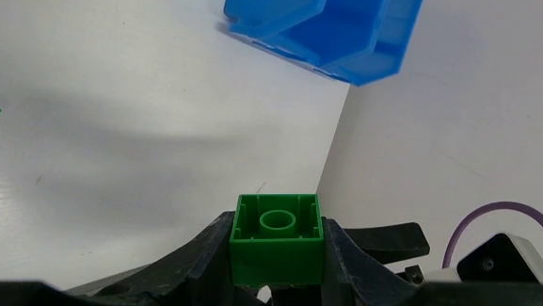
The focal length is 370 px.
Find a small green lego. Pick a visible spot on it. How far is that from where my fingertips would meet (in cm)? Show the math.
Where the fingertips would meet: at (278, 222), depth ≈ 14.9 cm
Small green lego: at (277, 237), depth ≈ 13.2 cm
Ahead = object depth - fingertip depth = 13.2 - 14.9 = -1.7 cm
Right of the fingertips ≈ 0.0 cm
Down from the fingertips ≈ 0.3 cm
Distance = √(ahead² + right² + down²) = √((-1.7)² + 0.0² + 0.3²) = 1.7 cm
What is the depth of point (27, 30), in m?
0.23
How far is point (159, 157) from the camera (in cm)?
37.0
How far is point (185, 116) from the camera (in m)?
0.38
